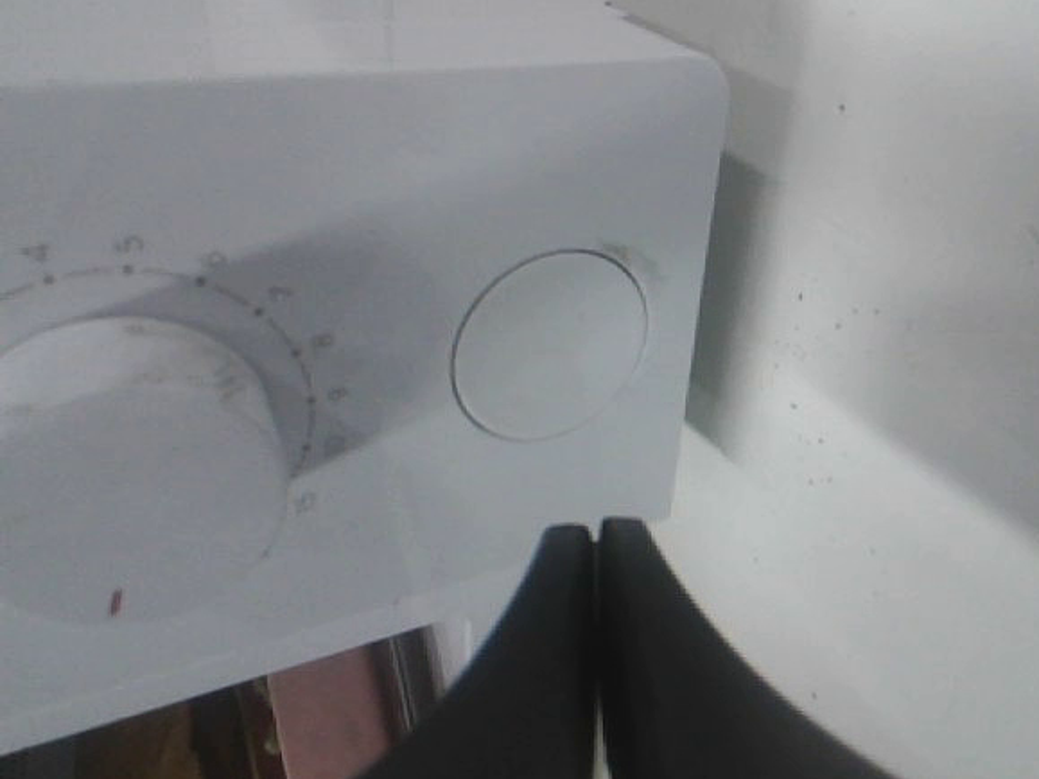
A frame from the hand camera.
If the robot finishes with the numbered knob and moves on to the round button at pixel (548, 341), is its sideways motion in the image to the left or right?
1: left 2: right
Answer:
2
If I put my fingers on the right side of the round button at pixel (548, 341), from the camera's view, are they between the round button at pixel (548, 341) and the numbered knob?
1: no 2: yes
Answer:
1
